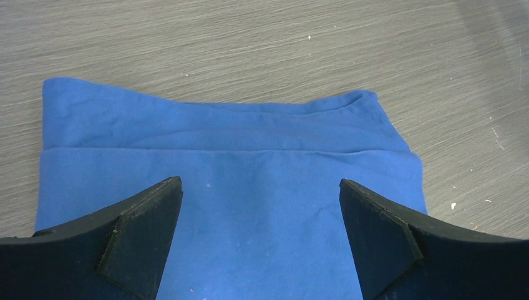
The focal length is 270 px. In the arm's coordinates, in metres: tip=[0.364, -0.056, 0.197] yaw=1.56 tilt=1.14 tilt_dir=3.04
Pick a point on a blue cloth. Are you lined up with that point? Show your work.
Blue cloth: pixel (261, 157)
Where the gripper would land if lowered vertically: (240, 198)
Offset right in the picture ≈ 0.019 m
Offset up in the picture ≈ 0.037 m
Picture right, in the arm's axes = (cos(yaw), sin(yaw)) = (cos(1.56), sin(1.56)) = (0.011, 1.000)
Picture up, in the arm's axes = (-sin(yaw), cos(yaw)) = (-1.000, 0.011)
Move = offset right × picture right + offset up × picture up = 0.019 × (0.011, 1.000) + 0.037 × (-1.000, 0.011) = (-0.037, 0.019) m
Goal = tip + move = (0.364, -0.056) + (-0.037, 0.019) = (0.327, -0.037) m
Distance to move = √((-0.037)² + 0.019²) = 0.042 m
Lined up (within 0.02 m)? 0.042 ≥ 0.02, so no
